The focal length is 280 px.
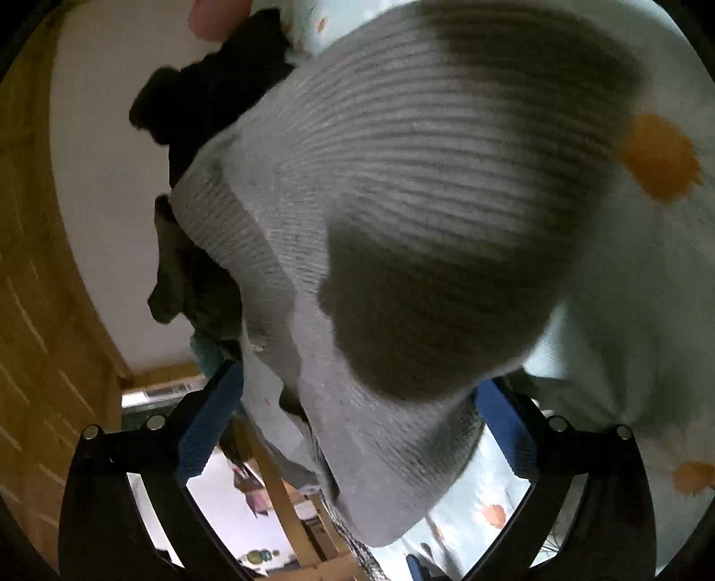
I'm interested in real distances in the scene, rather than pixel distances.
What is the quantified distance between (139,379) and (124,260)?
0.75m

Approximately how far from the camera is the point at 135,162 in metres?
0.67

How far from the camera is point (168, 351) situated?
114.2cm

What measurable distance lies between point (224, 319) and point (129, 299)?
3.041ft

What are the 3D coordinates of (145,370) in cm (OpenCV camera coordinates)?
(-116.7, 44.0, 113.7)

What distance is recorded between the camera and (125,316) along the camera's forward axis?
37.44 inches

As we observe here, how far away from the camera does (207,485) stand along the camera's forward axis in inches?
66.05

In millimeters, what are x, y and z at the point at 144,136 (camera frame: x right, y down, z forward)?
(-738, -528, 629)

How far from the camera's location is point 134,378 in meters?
1.14

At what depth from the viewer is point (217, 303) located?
0.42 meters

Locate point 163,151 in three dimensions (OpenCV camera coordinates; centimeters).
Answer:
(-67.2, -47.8, 69.2)

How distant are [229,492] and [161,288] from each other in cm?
225.7

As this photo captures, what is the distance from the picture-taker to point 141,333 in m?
1.03

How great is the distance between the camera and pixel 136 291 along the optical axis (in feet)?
3.03

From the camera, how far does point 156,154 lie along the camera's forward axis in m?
0.69

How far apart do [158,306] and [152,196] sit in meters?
0.65
